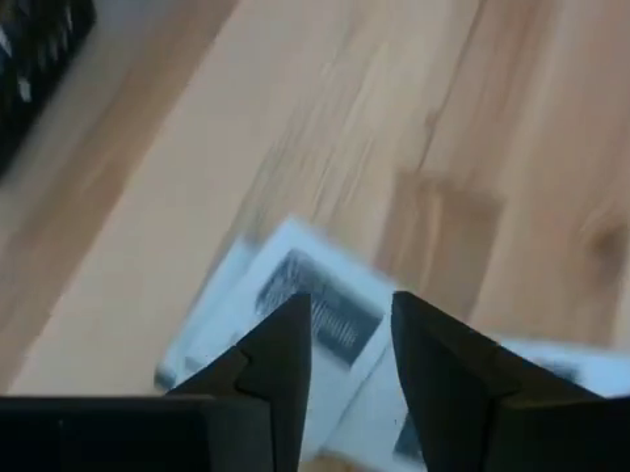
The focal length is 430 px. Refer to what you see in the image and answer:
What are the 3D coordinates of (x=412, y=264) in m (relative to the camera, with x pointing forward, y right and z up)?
(0.145, 0.033, -0.010)

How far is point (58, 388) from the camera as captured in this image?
13.8 cm

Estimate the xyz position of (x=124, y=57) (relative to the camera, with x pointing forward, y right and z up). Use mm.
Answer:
(179, -81, 76)

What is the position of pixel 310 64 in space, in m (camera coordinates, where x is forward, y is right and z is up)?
(0.173, -0.002, 0.070)

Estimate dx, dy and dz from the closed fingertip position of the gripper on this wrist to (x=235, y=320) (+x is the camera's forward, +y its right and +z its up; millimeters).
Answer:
(31, -36, -8)

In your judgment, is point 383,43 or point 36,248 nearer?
point 36,248

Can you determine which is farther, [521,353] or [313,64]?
[313,64]

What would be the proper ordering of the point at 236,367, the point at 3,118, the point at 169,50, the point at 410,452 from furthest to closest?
the point at 169,50
the point at 3,118
the point at 410,452
the point at 236,367

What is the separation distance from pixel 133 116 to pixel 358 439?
0.478ft

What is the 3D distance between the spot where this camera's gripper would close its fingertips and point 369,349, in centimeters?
3.2

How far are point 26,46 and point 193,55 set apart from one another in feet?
0.20

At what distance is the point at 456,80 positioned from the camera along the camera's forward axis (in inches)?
6.61

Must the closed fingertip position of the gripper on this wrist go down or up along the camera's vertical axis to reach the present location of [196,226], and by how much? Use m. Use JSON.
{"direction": "up", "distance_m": 0.024}

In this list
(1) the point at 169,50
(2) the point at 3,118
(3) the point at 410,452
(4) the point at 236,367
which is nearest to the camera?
(4) the point at 236,367

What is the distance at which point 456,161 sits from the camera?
0.16 m

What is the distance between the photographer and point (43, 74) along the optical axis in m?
0.17

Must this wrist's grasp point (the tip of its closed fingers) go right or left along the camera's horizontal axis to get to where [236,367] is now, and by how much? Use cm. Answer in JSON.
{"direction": "left", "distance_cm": 2.2}

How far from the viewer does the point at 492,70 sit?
169mm

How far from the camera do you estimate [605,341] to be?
13.5cm

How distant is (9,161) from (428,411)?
171 mm

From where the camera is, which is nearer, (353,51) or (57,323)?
(57,323)

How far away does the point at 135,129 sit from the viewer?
0.17m

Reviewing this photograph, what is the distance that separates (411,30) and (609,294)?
0.12 metres

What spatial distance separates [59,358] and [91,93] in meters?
0.10

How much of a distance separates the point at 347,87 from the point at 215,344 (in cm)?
10.9

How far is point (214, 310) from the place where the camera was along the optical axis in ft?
0.46

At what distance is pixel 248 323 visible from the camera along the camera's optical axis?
0.14 meters
